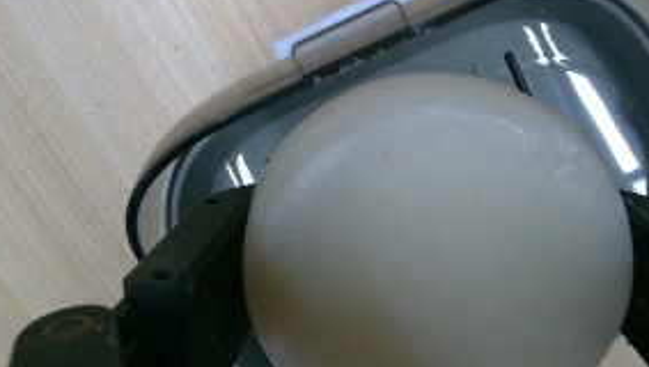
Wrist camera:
Q1. Check whether the distance from the camera to the spot at pixel x=471, y=333 is below 10 cm. (yes/no)
A1. Yes.

Q2. Check whether the distance from the camera to the spot at pixel x=143, y=28 is below 21 cm. (yes/no)
A2. Yes.

Q3. Check whether the distance from the camera to the spot at pixel x=620, y=358 is below 10 cm. (yes/no)
A3. No.

Q4. Check whether the distance from the camera to the spot at pixel x=374, y=317 is below 10 cm. (yes/no)
A4. Yes.

Q5. Check whether the distance from the camera to the spot at pixel x=81, y=67 is below 7 cm. (yes/no)
A5. No.

Q6. Check whether the distance from the camera to the spot at pixel x=228, y=5 is below 30 cm. (yes/no)
A6. Yes.

Q7. From where this photo was taken, how far away is the spot at pixel x=563, y=51? Tell me briefly.
A7. The estimated depth of the spot at pixel x=563, y=51 from the camera is 12.4 cm.

Q8. What's the 3D distance the spot at pixel x=374, y=317 to the spot at pixel x=228, y=5? Tell me briefly.
A8. Straight-line distance, the spot at pixel x=374, y=317 to the spot at pixel x=228, y=5: 11.0 cm.

